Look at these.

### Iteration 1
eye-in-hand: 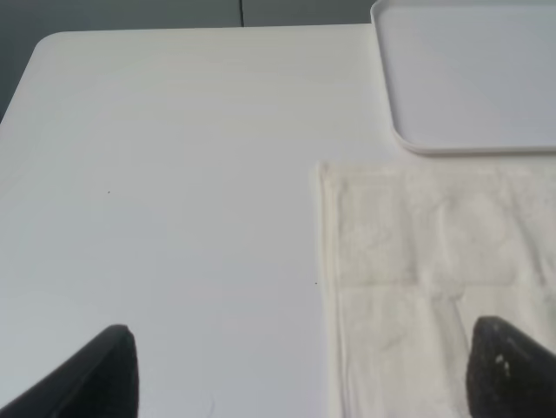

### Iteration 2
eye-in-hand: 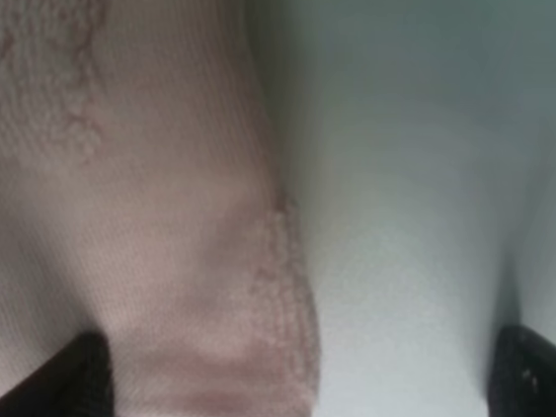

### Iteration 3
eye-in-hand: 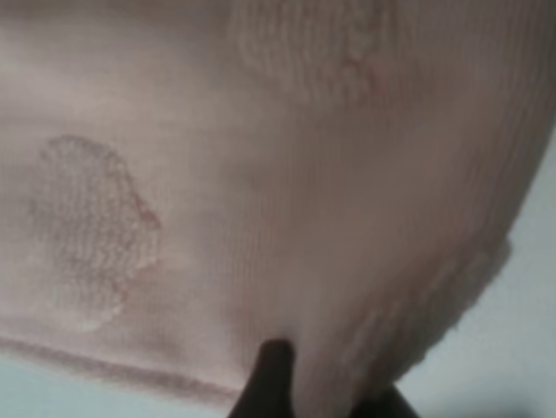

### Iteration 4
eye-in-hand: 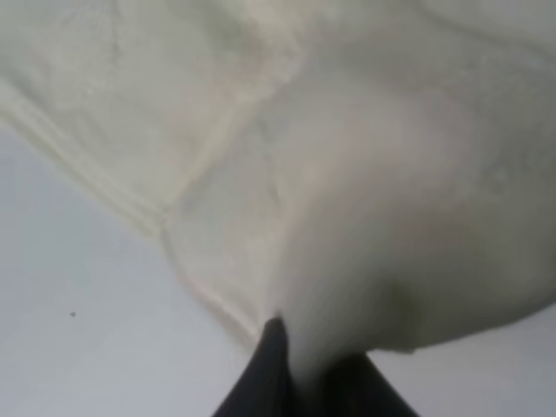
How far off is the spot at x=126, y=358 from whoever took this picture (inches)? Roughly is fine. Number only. 7
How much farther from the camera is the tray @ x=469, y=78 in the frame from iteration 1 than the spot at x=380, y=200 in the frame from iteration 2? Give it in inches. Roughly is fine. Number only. 19
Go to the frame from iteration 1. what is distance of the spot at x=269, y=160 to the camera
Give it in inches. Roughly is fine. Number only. 20
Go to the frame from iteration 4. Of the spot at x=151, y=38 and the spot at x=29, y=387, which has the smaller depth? spot at x=151, y=38
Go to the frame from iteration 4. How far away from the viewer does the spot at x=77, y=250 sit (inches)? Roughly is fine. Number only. 7
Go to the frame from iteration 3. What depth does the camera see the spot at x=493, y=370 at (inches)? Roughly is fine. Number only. 6
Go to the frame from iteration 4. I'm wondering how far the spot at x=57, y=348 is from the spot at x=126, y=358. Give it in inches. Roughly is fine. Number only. 1
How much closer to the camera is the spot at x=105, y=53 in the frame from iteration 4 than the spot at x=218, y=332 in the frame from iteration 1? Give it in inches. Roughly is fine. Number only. 9
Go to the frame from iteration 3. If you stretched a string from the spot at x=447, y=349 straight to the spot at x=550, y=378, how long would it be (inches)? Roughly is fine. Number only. 1
